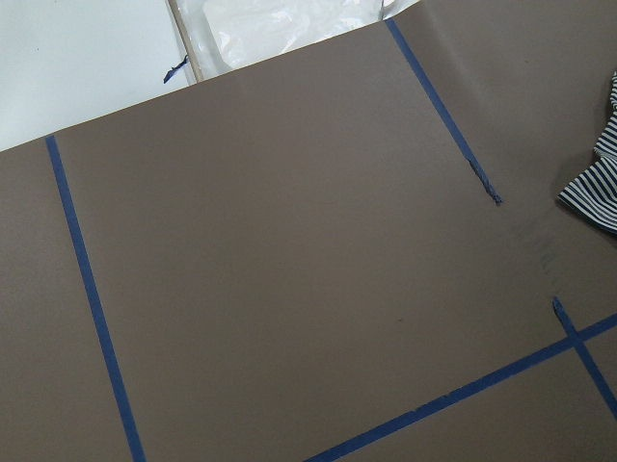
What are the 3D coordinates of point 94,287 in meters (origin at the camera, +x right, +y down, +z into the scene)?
(-0.205, 0.052, 0.430)

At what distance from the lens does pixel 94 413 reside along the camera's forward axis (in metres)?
0.395

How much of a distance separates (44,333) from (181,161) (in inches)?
8.27

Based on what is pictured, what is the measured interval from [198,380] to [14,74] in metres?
0.508

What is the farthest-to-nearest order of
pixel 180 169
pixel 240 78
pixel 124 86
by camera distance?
pixel 124 86 > pixel 240 78 > pixel 180 169

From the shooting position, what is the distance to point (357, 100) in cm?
49.4

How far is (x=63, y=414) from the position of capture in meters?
0.395

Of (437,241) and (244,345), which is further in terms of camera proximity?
(437,241)

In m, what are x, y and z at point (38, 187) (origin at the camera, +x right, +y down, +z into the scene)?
(-0.279, -0.048, 0.460)

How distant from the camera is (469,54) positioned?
0.513 meters

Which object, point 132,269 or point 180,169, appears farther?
point 180,169

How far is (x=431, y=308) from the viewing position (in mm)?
425

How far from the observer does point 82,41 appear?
0.630m

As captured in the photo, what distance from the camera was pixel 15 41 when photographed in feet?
2.060

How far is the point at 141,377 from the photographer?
1.328 feet

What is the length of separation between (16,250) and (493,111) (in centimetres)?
51.4

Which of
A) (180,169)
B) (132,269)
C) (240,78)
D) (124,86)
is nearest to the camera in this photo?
(132,269)

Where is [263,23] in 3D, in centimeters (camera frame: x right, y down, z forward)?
(-6.4, -30.0, 63.8)

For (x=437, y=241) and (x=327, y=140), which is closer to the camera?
(x=437, y=241)

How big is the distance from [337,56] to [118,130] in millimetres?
256

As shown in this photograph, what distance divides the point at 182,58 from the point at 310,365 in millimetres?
458

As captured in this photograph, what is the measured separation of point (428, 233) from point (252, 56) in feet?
1.179

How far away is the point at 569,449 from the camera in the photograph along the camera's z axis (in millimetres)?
388
